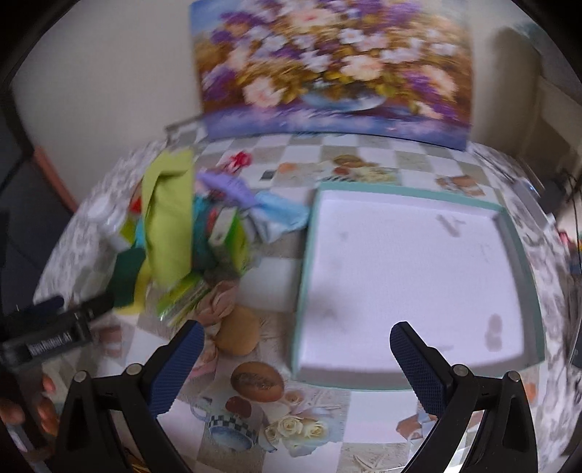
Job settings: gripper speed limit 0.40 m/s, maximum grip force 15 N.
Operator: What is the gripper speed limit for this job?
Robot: The gripper speed limit is 0.40 m/s.
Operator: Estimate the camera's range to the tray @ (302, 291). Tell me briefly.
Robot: 200 millimeters or so.
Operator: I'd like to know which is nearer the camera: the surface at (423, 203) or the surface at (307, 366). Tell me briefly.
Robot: The nearer one is the surface at (307, 366).
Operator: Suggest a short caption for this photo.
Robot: A robot gripper reaches toward a cluttered table with a white tray and a pile of colourful items.
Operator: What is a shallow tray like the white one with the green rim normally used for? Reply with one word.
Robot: Holding
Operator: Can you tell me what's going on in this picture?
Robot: Black gripper fingers point at a patterned tabletop where a pile of colourful cloths and other small items sits to the left of an empty white tray with a green rim, with a floral picture behind them.
